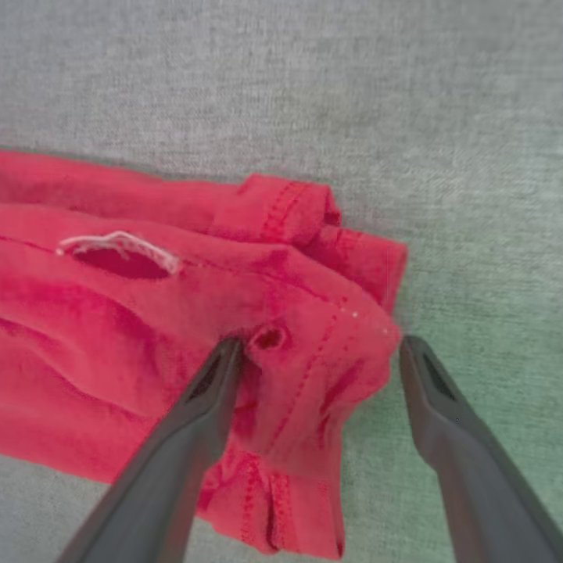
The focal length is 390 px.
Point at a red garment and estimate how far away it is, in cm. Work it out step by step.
Pixel: (15, 341)
Endpoints: (72, 473), (113, 168)
Apparent size = √((113 - 72)² + (473 - 168)²) = 308 px
Physical size ≈ 10.5 cm
Distance = focal length × physical size / apparent size = 390 × 10.5 / 308 = 13.3 cm
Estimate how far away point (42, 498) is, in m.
0.152
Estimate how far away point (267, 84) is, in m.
0.111
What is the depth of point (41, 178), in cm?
12.4
